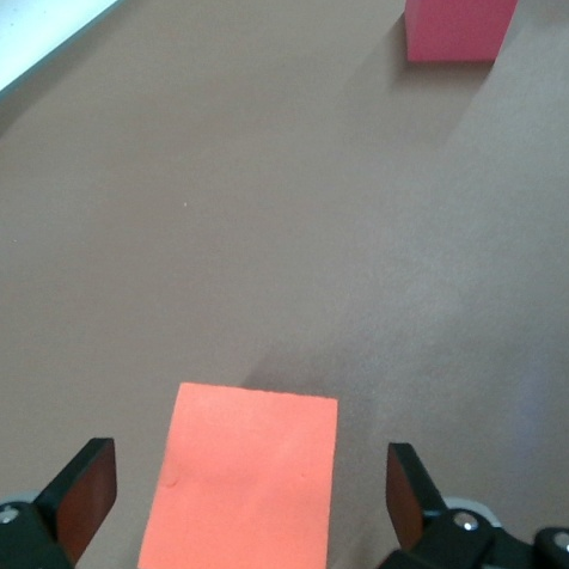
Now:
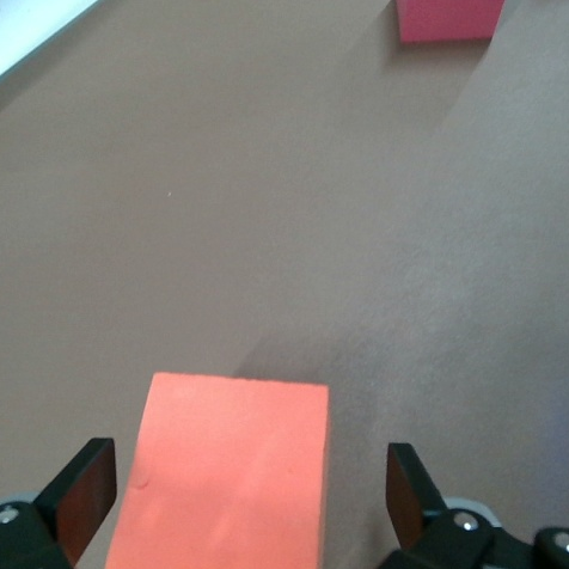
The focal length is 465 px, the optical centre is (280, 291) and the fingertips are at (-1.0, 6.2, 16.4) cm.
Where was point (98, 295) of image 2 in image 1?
[114, 302]
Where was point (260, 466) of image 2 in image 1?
[276, 469]
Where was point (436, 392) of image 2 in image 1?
[432, 401]
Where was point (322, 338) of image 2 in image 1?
[328, 348]
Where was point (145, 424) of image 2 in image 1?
[173, 430]
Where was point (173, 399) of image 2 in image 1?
[198, 408]
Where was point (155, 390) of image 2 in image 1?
[182, 399]
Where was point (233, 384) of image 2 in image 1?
[252, 395]
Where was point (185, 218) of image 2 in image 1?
[199, 228]
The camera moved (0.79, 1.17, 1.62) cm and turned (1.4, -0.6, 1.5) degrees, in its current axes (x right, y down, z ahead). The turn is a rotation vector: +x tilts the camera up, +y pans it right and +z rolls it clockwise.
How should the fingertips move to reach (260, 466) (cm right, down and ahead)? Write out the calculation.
In image 1: (276, 469)
Lens distortion: small
Corrected for the turn = (276, 469) rotated by (-1.4, 0.6, -1.5) degrees = (286, 482)
Parallax in x = 286 − 260 = 26 px
Pixels from centre = 286 − 280 = 6 px
Depth = (focal length × move right − pixels from centre × move ahead) / parallax = (465 × 0.79 − 6 × 1.62) / 26 = (367.35 − 9.72) / 26 = 357.63 / 26 = 13.8 cm
Right of the camera = (x − centre x) × depth / focal length = (260 − 280) × 13.8 / 465 = -0.6 cm
Down from the camera = (y − centre y) × depth / focal length = (466 − 291) × 13.8 / 465 = 5.2 cm
Offset = (right, down, depth) − fingertips = (-0.6, 5.2, 13.8) − (-1.0, 6.2, 16.4) = (0.4, -1.0, -2.6) cm
Is that point where the fingertips would close? maybe
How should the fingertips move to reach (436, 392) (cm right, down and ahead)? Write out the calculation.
In image 1: (432, 401)
Lens distortion: small
Corrected for the turn = (432, 401) rotated by (-1.4, 0.6, -1.5) degrees = (441, 409)
Parallax in y = 409 − 392 = 17 px
Pixels from centre = 409 − 291 = 118 px
Depth = (focal length × move down − pixels from centre × move ahead) / parallax = (465 × 1.17 − 118 × 1.62) / 17 = (544.05 − 191.16) / 17 = 352.89 / 17 = 20.8 cm
Right of the camera = (x − centre x) × depth / focal length = (436 − 280) × 20.8 / 465 = 7.0 cm
Down from the camera = (y − centre y) × depth / focal length = (392 − 291) × 20.8 / 465 = 4.5 cm
Offset = (right, down, depth) − fingertips = (7.0, 4.5, 20.8) − (-1.0, 6.2, 16.4) = (8.0, -1.7, 4.4) cm
Is that point where the fingertips would close? no
